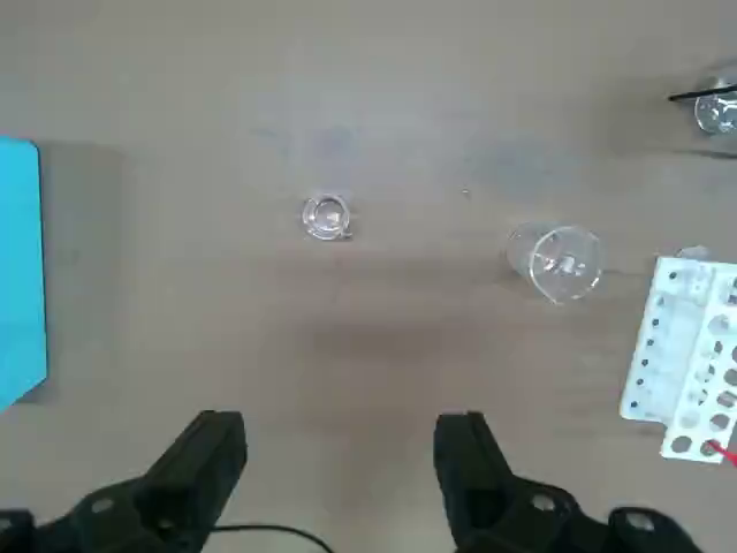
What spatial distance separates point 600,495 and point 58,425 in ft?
2.49

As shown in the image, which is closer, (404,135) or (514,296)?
(404,135)

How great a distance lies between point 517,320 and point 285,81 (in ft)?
1.33

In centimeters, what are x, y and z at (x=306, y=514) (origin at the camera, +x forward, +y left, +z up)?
(63.1, 9.3, -33.2)

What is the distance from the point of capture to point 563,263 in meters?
0.51

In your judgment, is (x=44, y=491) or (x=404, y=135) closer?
(x=404, y=135)

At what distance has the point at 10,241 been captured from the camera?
0.48m

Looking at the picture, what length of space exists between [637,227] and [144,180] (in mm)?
604

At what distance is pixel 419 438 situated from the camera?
606 mm

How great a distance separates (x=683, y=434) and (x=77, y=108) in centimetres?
78.9

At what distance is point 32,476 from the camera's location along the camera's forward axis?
614mm

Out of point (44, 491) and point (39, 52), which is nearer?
point (39, 52)

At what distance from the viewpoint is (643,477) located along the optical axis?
2.037 feet

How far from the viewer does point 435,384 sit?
589mm

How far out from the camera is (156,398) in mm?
591

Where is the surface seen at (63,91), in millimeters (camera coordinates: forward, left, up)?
(510, 356, 219)

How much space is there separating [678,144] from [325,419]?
0.56 metres

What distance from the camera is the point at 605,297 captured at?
565mm

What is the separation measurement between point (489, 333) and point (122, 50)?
551mm

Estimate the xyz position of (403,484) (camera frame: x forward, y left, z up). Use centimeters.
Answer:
(62.1, -4.4, -28.5)

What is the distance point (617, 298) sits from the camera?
0.57m
